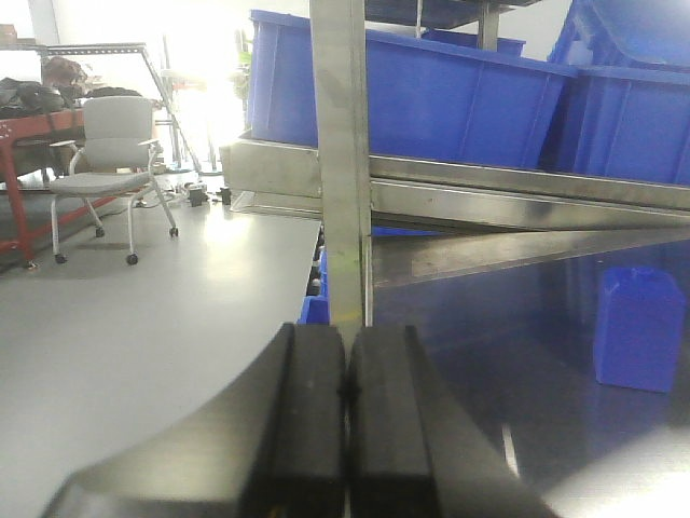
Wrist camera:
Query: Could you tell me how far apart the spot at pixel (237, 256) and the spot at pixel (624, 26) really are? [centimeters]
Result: Around 208.3 centimeters
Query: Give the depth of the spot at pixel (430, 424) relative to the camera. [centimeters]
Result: Around 8.0 centimeters
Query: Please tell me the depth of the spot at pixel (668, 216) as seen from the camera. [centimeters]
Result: Around 71.3 centimeters
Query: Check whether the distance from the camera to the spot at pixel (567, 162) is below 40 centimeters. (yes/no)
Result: No
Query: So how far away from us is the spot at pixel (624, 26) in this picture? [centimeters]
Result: Around 96.4 centimeters
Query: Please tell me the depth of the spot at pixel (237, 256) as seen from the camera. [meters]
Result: Around 2.723 meters
